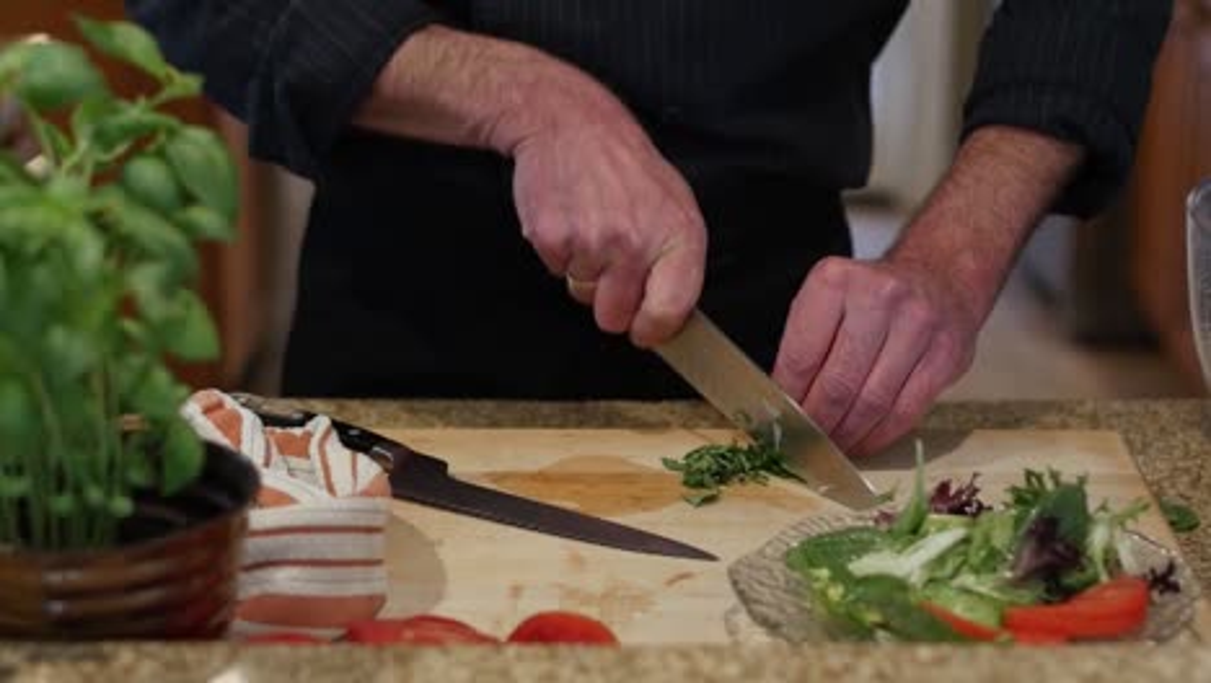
### Give the true size of the mixed green salad along its longest axis. Answer in feet.
0.6 ft.

### Give the true size of the red tomato at (415,632) along its longest axis. Answer in feet.
0.2 ft.

### Give the true size of the salad plate along its longest axis. Answer in feet.
0.8 ft.

### Which of the red tomato at (415,632) and the chef's knife at (474,498) is the camera farther from?
The chef's knife.

